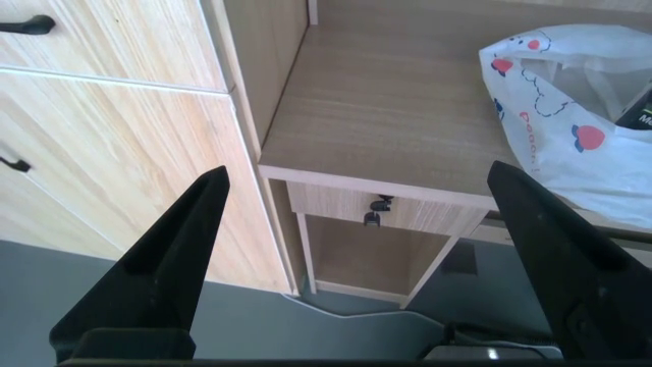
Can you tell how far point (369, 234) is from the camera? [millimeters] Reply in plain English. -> From where the picture was taken, point (369, 234) is about 1027 mm away.
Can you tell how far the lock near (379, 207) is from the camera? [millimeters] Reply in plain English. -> From where the picture was taken, the lock near (379, 207) is about 471 mm away.
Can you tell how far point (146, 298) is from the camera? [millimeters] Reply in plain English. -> From where the picture was taken, point (146, 298) is about 77 mm away.
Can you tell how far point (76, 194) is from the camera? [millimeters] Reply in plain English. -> From where the picture was taken, point (76, 194) is about 634 mm away.
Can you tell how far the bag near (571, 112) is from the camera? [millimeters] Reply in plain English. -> From where the picture was taken, the bag near (571, 112) is about 356 mm away.
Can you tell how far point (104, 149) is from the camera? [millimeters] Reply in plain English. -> From where the picture was taken, point (104, 149) is about 478 mm away.
